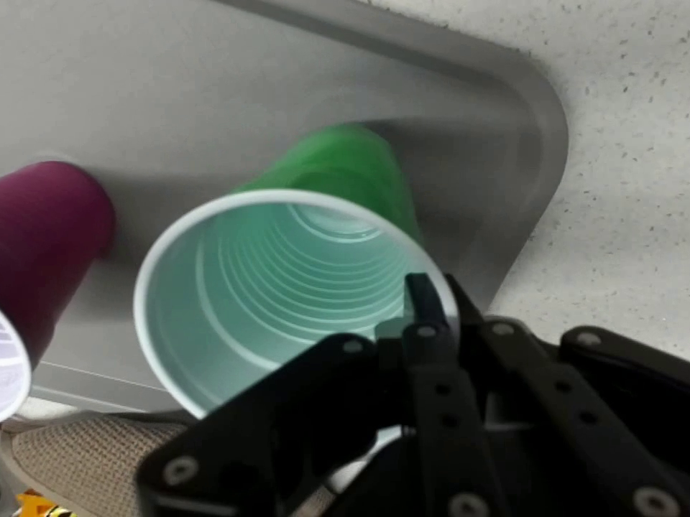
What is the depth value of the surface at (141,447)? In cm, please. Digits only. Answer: 33.8
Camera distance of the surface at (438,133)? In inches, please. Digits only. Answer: 10.5
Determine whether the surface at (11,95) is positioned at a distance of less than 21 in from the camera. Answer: yes
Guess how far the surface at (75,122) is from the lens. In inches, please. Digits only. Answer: 10.7
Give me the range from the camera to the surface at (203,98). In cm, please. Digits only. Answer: 26.2
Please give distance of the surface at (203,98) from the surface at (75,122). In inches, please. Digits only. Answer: 2.8
